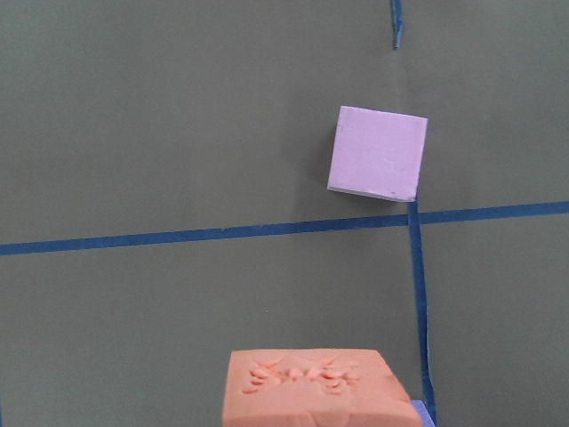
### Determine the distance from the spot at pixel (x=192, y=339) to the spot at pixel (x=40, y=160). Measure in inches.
8.5 in

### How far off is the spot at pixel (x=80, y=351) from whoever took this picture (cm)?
38.2 cm

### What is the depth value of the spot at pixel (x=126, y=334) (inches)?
14.9 in

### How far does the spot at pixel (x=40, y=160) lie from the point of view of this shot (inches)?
15.0 in

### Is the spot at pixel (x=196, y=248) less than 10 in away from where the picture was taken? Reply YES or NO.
NO

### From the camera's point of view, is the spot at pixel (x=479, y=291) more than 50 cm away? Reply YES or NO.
NO

